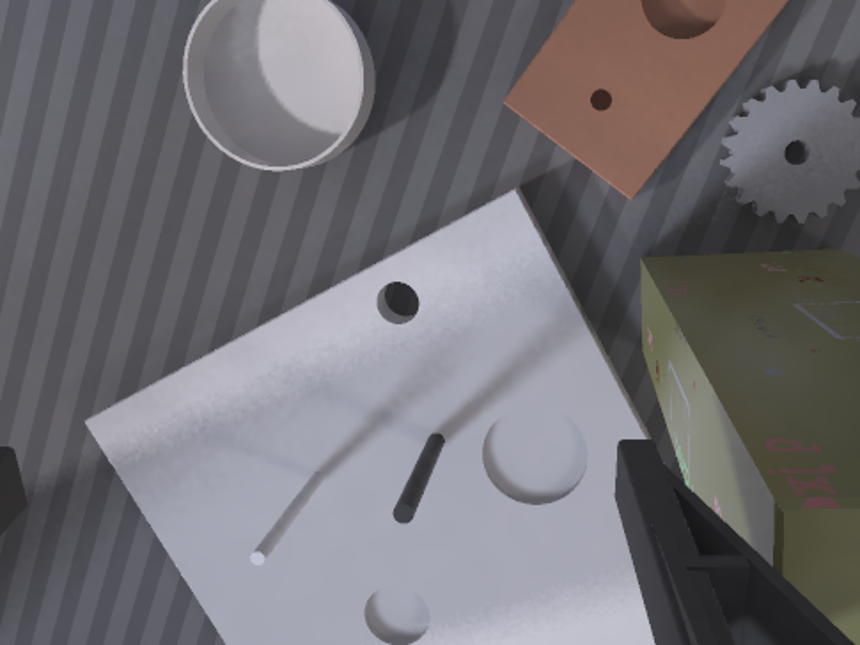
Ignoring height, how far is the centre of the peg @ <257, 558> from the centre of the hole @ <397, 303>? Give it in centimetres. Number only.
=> 6
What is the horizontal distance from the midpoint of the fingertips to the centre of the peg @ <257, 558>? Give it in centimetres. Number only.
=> 8
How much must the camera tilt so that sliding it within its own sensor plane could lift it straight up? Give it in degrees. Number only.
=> 74
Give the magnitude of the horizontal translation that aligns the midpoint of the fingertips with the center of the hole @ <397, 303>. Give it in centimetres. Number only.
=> 2
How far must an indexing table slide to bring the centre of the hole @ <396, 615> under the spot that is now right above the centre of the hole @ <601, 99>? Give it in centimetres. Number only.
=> 18
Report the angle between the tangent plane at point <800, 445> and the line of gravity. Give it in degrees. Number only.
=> 0
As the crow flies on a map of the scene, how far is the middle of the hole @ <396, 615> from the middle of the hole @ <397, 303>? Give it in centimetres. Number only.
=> 11
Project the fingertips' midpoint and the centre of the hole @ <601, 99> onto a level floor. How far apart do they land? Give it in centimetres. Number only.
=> 7
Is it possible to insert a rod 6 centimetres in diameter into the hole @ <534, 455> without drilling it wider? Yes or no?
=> no
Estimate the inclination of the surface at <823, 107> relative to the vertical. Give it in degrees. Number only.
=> 90
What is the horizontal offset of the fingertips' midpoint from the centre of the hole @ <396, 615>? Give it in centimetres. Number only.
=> 12
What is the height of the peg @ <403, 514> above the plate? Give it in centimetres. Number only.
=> 5
